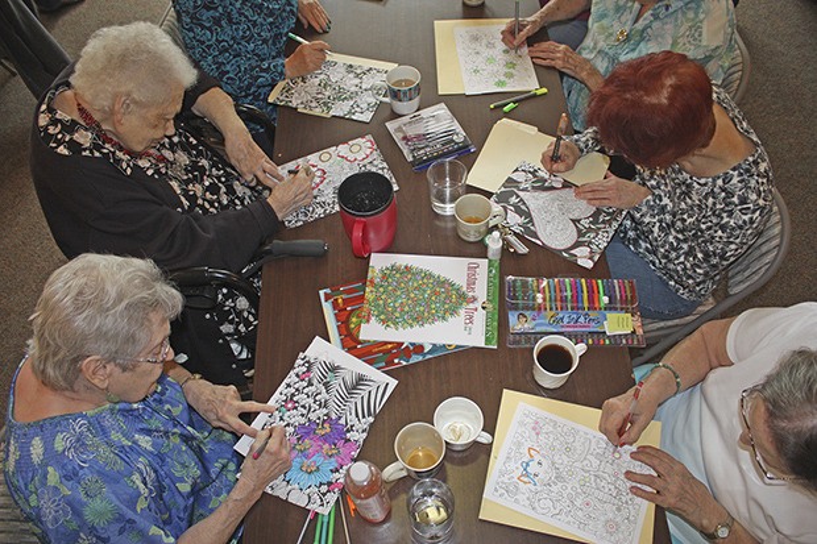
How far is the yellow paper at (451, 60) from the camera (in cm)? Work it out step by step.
Edges: (463, 19), (463, 94)
True size: about 28.2 cm
Size in pixels = 94 - 19 = 75 px
Focal length: about 600 px
Depth = focal length * true size / size in pixels = 600 * 28.2 / 75 = 225.6 cm
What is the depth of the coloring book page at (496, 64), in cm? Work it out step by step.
Edges: (459, 65), (533, 65)
True size: about 27.3 cm
Size in pixels = 533 - 459 = 74 px
Depth = focal length * true size / size in pixels = 600 * 27.3 / 74 = 221.4 cm
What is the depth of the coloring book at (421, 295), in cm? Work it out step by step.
Edges: (364, 296), (498, 303)
True size: about 36.5 cm
Size in pixels = sqrt((498 - 364)^2 + (303 - 296)^2) = 134 px
Depth = focal length * true size / size in pixels = 600 * 36.5 / 134 = 163.4 cm
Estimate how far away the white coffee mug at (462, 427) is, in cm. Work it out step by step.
Edges: (449, 397), (469, 447)
True size: about 12.7 cm
Size in pixels = sqrt((469 - 449)^2 + (447 - 397)^2) = 54 px
Depth = focal length * true size / size in pixels = 600 * 12.7 / 54 = 141.1 cm
